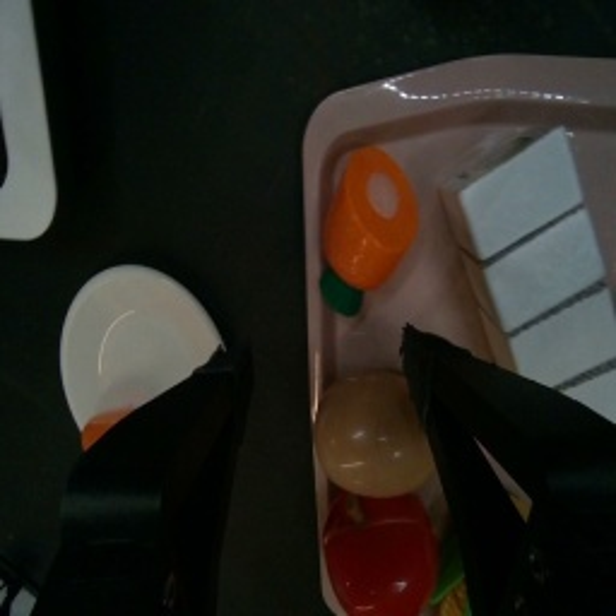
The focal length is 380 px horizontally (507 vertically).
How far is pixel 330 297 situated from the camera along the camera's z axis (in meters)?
0.16

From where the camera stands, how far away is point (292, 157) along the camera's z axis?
7.01 inches

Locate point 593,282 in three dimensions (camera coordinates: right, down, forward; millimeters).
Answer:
(103, -6, 136)

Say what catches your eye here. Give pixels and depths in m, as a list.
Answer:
- white block [542, 241]: 0.136 m
- carrot [369, 217]: 0.145 m
- pink tray [436, 109]: 0.151 m
- white plate [135, 338]: 0.206 m

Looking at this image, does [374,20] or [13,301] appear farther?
[13,301]

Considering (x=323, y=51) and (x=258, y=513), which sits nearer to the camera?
(x=323, y=51)

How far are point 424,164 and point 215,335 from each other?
117mm

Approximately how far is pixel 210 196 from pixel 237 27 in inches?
2.31

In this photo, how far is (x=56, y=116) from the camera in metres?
0.16

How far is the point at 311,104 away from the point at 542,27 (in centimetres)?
9.5

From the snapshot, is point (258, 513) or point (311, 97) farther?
point (258, 513)

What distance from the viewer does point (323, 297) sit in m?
0.16

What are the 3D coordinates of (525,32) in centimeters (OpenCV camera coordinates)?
(8.7, -8.2, 15.0)

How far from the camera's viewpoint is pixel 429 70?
0.15m

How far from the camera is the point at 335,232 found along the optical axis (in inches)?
6.00

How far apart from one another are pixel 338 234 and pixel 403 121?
0.04 m

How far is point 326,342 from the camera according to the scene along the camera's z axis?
0.18m

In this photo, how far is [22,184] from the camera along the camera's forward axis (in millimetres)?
160
